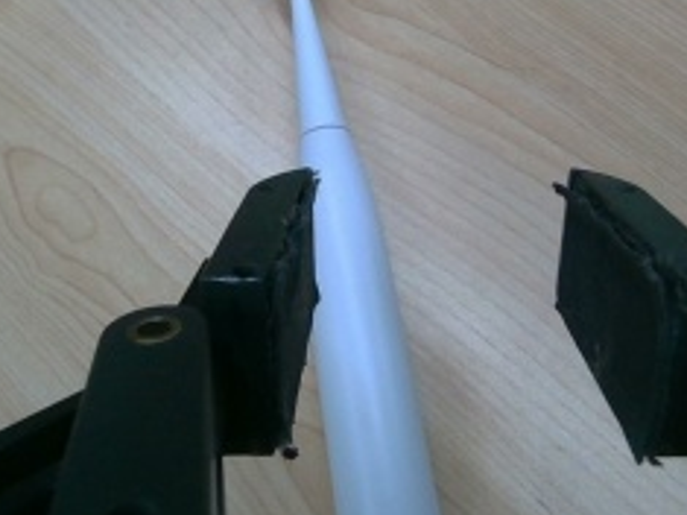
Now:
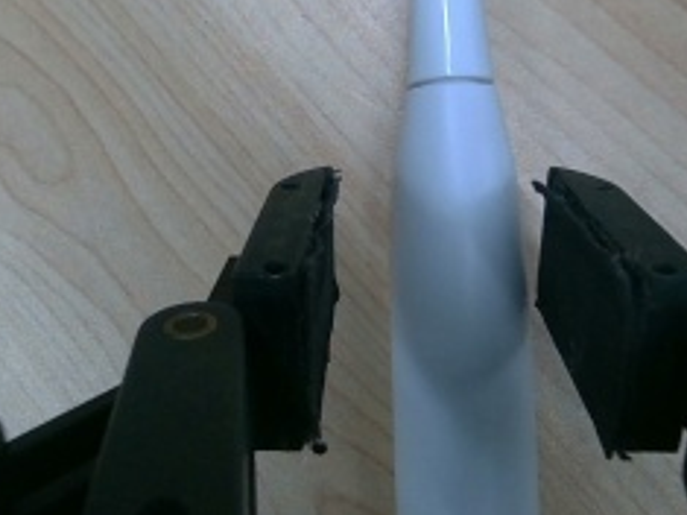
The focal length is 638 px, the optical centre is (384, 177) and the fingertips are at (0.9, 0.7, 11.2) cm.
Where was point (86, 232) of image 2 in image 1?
[105, 268]
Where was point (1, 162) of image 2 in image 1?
[48, 232]
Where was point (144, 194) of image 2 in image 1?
[142, 237]
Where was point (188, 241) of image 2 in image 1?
[172, 262]
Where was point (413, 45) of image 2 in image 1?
[300, 114]
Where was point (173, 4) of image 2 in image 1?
[158, 125]
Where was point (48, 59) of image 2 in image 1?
[80, 167]
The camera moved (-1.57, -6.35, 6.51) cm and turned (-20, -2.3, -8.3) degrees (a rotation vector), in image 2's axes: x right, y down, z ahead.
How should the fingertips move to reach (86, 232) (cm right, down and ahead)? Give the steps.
Same point in image 1: (105, 268)
Lens distortion: small
Corrected for the turn = (105, 268) rotated by (20, 2.3, 8.3) degrees = (135, 4)
Shift in y = 4 − 232 = -228 px
Pixels from centre = 4 − 177 = -173 px
Depth = (focal length × move down − pixels from centre × move ahead) ÷ shift = (638 × (-6.35) − (-173) × 6.51) ÷ (-228) = (-4051.3 − (-1126.23)) ÷ (-228) = -2925.07 ÷ (-228) = 12.8 cm
Right of the camera = (x − centre x) × depth ÷ focal length = (86 − 384) × 12.8 ÷ 638 = -6.0 cm
Down from the camera = (y − centre y) × depth ÷ focal length = (232 − 177) × 12.8 ÷ 638 = 1.1 cm
Offset = (right, down, depth) − fingertips = (-6.0, 1.1, 12.8) − (0.9, 0.7, 11.2) = (-6.9, 0.4, 1.6) cm
Between the fingers? no
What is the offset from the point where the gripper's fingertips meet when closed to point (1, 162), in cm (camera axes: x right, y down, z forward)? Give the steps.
Same point in image 1: (48, 232)
Lens distortion: small
Corrected for the turn = (48, 232) rotated by (20, 2.3, 8.3) degrees = (78, -43)
Shift in y = -43 − 162 = -205 px
Pixels from centre = -43 − 177 = -220 px
Depth = (focal length × move down − pixels from centre × move ahead) ÷ shift = (638 × (-6.35) − (-220) × 6.51) ÷ (-205) = (-4051.3 − (-1432.2)) ÷ (-205) = -2619.1 ÷ (-205) = 12.8 cm
Right of the camera = (x − centre x) × depth ÷ focal length = (1 − 384) × 12.8 ÷ 638 = -7.7 cm
Down from the camera = (y − centre y) × depth ÷ focal length = (162 − 177) × 12.8 ÷ 638 = -0.3 cm
Offset = (right, down, depth) − fingertips = (-7.7, -0.3, 12.8) − (0.9, 0.7, 11.2) = (-8.6, -1.0, 1.6) cm
Between the fingers? no
